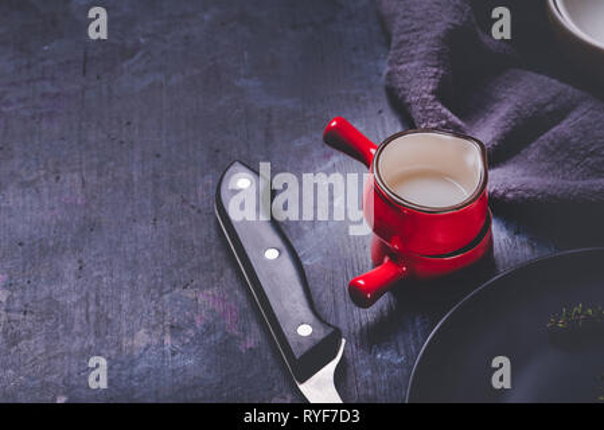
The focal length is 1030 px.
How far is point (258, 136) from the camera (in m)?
0.602
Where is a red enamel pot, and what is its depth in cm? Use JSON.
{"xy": [419, 203], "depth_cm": 52.2}
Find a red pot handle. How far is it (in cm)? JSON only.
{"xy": [375, 282], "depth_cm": 50.7}
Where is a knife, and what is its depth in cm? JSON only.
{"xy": [277, 282], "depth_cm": 52.9}
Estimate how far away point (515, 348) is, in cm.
51.1
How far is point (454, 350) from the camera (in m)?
0.506
